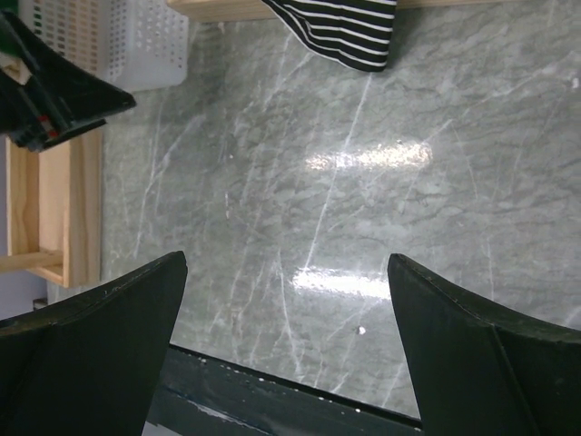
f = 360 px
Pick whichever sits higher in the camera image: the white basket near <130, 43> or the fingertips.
The white basket near <130, 43>.
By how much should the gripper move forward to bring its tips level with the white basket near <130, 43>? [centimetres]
Roughly 27.9 cm.
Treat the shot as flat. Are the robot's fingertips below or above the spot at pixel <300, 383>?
Above.
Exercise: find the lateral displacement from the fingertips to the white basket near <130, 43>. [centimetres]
Left by 16.6 cm.
